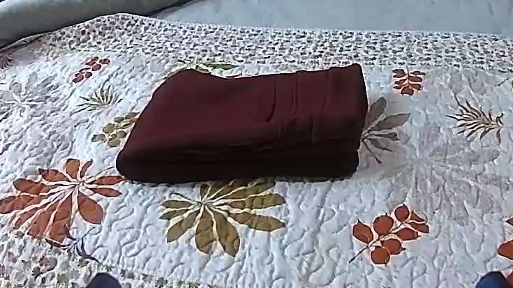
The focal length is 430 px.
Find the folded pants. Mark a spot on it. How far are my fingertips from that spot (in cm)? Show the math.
Where the fingertips would meet: at (304, 277), depth ≈ 12.9 cm
Folded pants: at (251, 125), depth ≈ 50.8 cm
Forward = object depth − fingertip depth = 50.8 − 12.9 = 37.9 cm
Right of the fingertips ≈ -6.0 cm
Down from the fingertips ≈ -7.8 cm
Straight-line distance = √(forward² + right² + down²) = √(37.9² + (-6.0)² + (-7.8)²) = 39.2 cm
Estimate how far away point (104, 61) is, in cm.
78.4
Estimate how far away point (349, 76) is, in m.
0.577
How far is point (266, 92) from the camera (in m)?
0.566
